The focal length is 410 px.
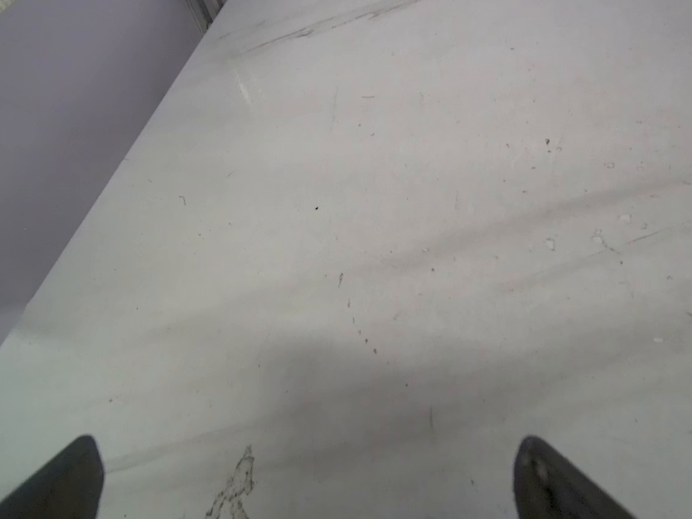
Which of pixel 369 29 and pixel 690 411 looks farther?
pixel 369 29

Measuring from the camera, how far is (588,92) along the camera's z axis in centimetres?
23.4

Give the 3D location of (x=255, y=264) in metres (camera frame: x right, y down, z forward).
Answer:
(-0.051, 0.002, 0.225)

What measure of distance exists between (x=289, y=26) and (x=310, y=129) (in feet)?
0.469

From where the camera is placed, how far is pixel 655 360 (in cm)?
16.0

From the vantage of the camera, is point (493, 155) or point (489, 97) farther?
point (489, 97)

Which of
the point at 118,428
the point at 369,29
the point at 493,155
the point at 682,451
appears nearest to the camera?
the point at 682,451

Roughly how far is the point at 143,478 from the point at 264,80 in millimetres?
266

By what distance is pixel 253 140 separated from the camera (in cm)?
28.2

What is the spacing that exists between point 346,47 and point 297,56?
0.042 m

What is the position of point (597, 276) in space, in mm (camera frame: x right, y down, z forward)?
(104, 6, 180)

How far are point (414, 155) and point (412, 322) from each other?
9.8cm

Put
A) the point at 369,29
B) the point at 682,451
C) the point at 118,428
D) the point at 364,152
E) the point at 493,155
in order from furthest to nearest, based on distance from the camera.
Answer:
the point at 369,29
the point at 364,152
the point at 493,155
the point at 118,428
the point at 682,451

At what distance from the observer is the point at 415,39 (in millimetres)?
300

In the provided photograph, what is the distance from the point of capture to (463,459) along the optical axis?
6.19 inches

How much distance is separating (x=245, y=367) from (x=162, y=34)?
1.170 ft

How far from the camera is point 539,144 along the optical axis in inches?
8.77

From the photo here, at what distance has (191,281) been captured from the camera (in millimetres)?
228

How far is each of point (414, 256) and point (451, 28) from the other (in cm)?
18.8

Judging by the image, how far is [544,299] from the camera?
0.591ft

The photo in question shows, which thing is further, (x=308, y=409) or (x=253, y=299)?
(x=253, y=299)

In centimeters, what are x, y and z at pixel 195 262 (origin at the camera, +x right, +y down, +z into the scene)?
(-9.0, 0.1, 23.5)

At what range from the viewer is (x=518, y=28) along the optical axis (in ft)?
0.909
